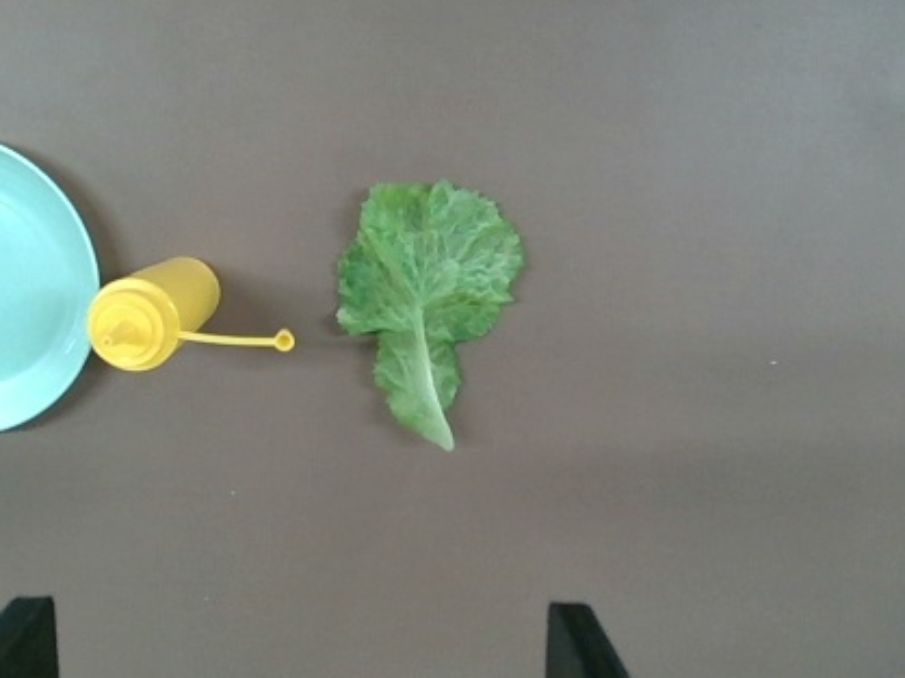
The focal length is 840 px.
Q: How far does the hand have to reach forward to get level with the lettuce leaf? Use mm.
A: About 384 mm.
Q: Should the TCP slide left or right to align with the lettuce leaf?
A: Right.
